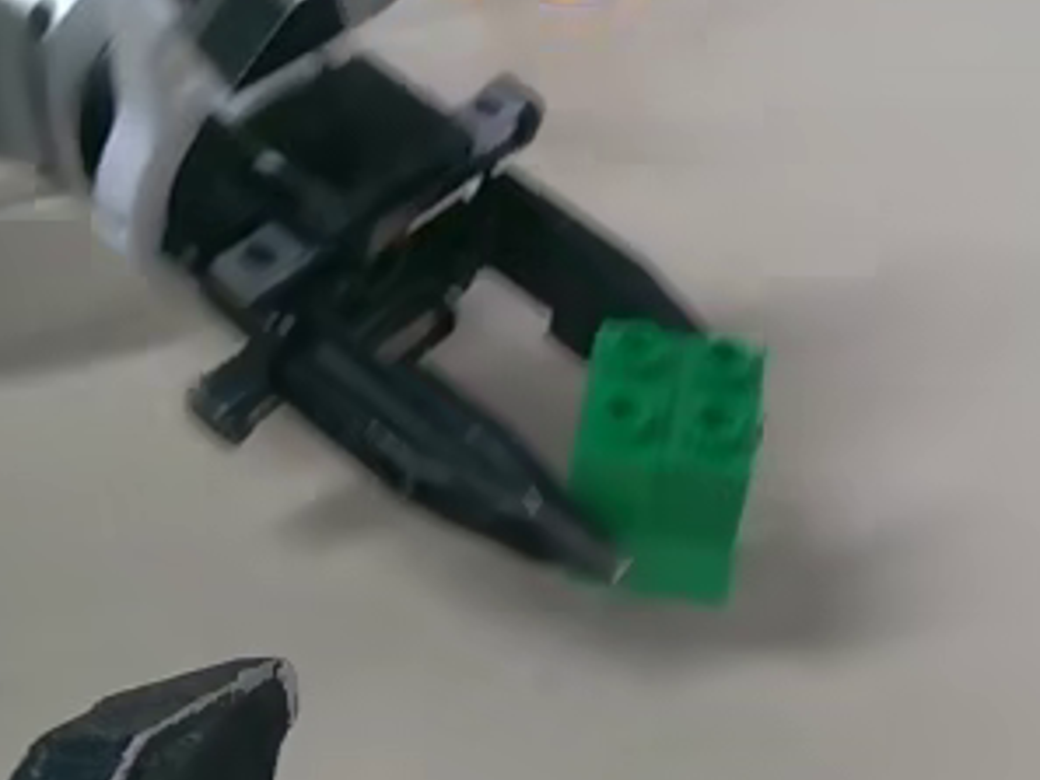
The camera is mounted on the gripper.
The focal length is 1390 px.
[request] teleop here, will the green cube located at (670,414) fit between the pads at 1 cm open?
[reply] no
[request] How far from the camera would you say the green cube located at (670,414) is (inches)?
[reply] Roughly 9.4 in from the viewpoint.
